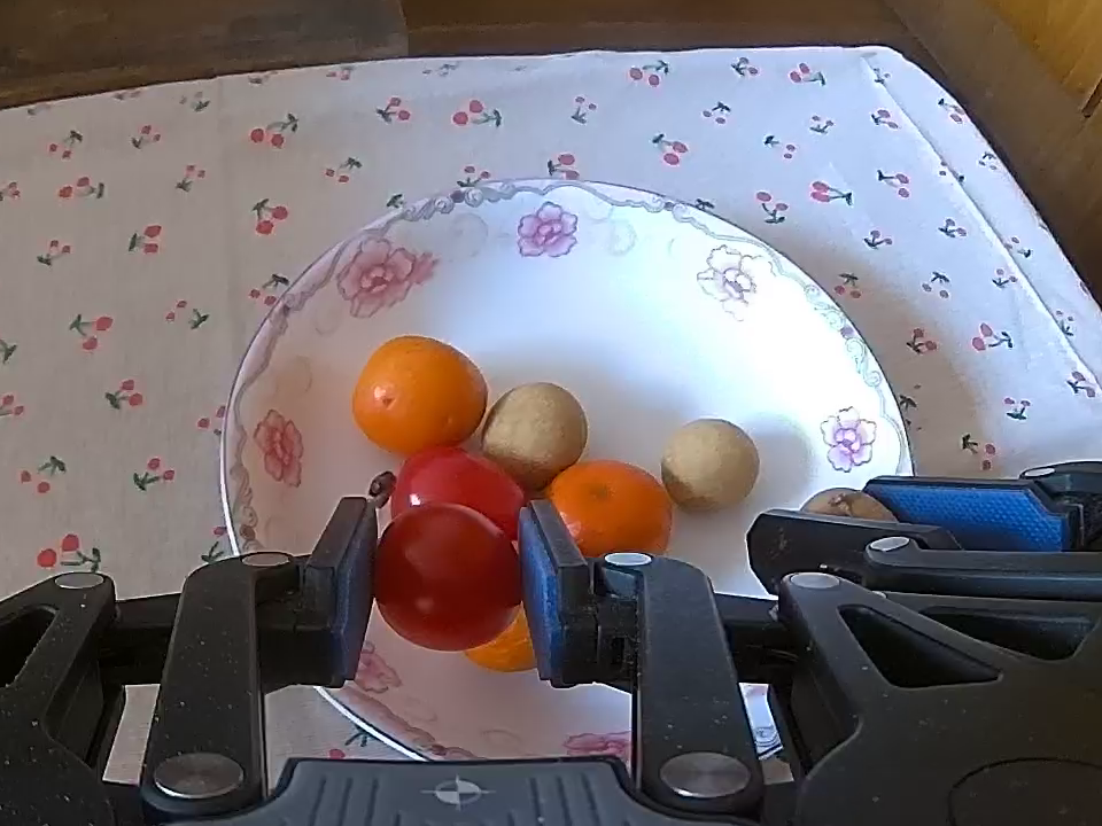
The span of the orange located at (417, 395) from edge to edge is 0.03 metres.
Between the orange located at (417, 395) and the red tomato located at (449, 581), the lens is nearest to the red tomato.
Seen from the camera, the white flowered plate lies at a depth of 0.27 metres.
